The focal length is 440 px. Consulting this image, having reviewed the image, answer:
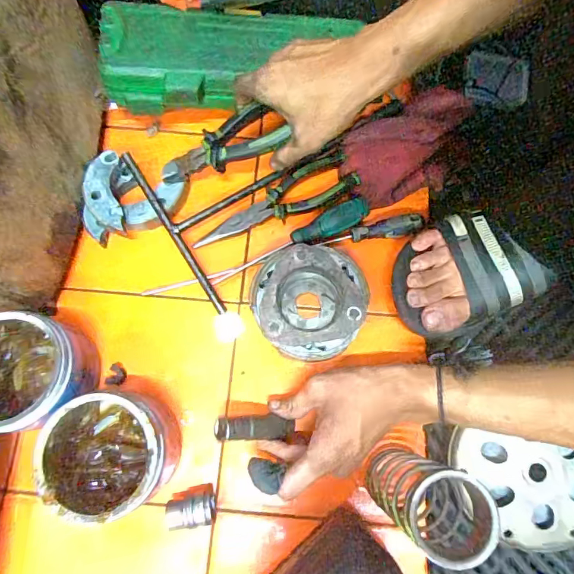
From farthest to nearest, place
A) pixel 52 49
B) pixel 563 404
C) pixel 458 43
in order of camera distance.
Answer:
1. pixel 52 49
2. pixel 458 43
3. pixel 563 404

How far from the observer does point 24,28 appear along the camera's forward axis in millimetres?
362

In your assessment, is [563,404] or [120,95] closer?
[563,404]

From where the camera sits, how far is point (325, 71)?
36.7 centimetres

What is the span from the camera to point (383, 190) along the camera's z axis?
472 millimetres

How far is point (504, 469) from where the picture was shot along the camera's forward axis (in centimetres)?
37.7

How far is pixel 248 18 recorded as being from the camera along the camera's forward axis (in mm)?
474

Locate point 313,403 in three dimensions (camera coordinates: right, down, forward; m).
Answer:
(0.023, 0.102, 0.382)

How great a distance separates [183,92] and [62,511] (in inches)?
15.74

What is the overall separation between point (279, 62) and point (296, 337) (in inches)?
9.79

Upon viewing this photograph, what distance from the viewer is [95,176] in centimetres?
45.4

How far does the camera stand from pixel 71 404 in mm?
358

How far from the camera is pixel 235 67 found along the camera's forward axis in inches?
17.67

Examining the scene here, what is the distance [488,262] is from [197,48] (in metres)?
0.362

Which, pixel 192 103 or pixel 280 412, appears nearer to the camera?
pixel 280 412

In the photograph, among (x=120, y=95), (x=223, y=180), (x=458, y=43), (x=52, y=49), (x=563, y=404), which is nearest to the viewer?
(x=563, y=404)

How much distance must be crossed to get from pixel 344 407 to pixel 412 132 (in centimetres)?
28.7

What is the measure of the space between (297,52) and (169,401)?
13.86 inches

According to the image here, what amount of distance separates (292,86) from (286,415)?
291 millimetres

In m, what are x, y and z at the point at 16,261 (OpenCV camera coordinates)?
(-0.232, -0.022, 0.374)

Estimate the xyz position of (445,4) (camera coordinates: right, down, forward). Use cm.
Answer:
(12.2, -21.7, 33.5)

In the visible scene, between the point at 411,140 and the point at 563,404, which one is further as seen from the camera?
the point at 411,140

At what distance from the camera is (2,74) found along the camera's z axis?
34.2 centimetres
